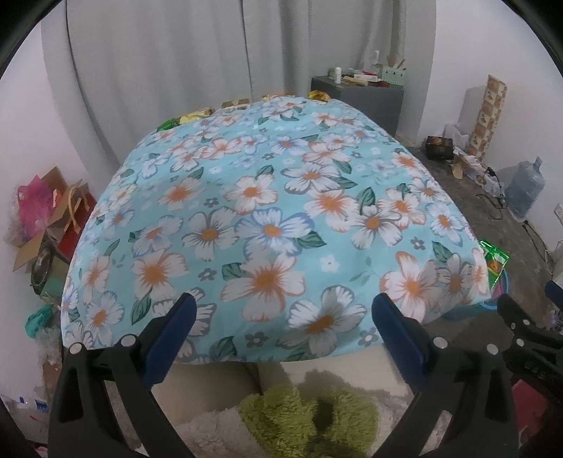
Next: pixel <360, 302> or pixel <171, 252>, which is closer to the camera?
A. pixel <171, 252>
B. pixel <360, 302>
-> B
Is the distance from the camera to pixel <439, 264> greater than the distance to pixel <431, 104>?
A. No
B. Yes
-> A
So which is further, pixel <161, 169> or pixel <138, 101>?
A. pixel <161, 169>
B. pixel <138, 101>
-> B
What's the distance to pixel <160, 189> from the camera position?
A. 6.1 centimeters
B. 13.3 centimeters
C. 63.1 centimeters
D. 29.0 centimeters
-> D
Estimate the real-world distance between pixel <138, 101> and pixel <439, 264>.
A. 31.6 centimeters
B. 64.3 centimeters
C. 130.9 centimeters
-> C
How far apart, point to point, are pixel <360, 302> and pixel <161, 169>?
A. 75.6 centimeters
B. 36.1 centimeters
-> B
